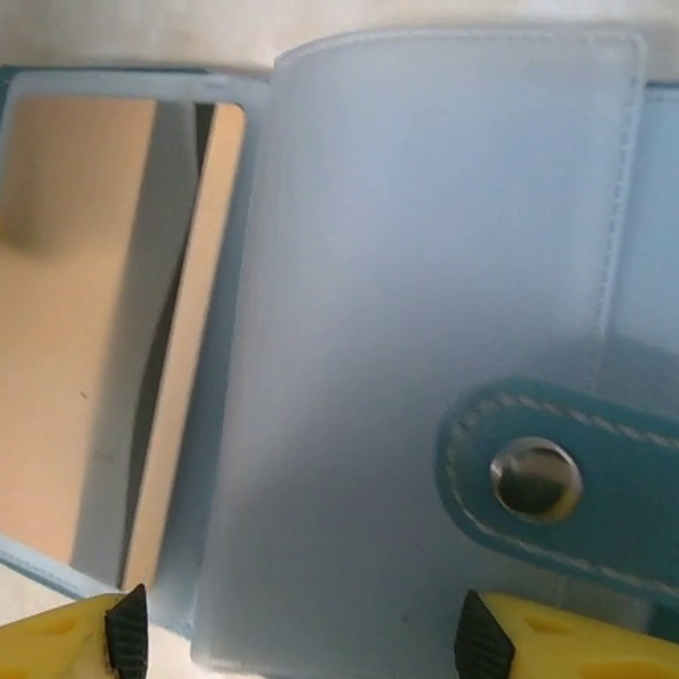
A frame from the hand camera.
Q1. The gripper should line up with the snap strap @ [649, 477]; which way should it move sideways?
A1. right

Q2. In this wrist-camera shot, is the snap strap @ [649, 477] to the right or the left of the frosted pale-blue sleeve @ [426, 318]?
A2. right

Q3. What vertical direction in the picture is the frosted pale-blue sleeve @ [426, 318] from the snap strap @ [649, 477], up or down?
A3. up

